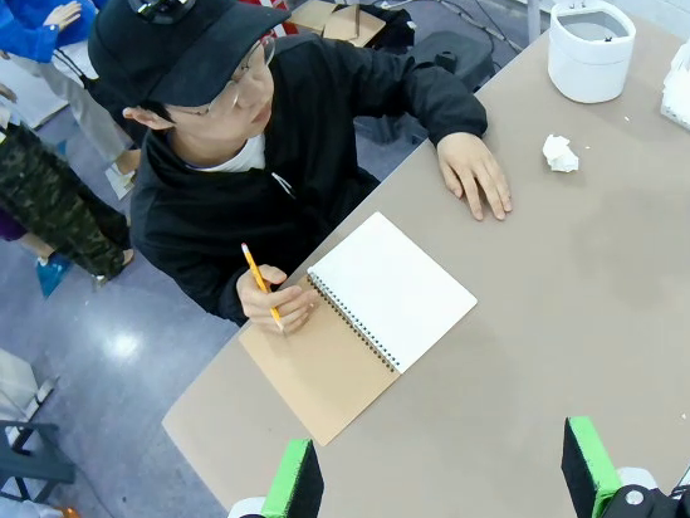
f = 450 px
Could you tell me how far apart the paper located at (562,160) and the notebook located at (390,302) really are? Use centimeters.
33.6 cm

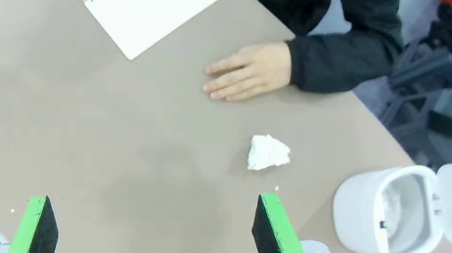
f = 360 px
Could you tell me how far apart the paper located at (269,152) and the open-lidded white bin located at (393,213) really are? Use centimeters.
23.3 cm

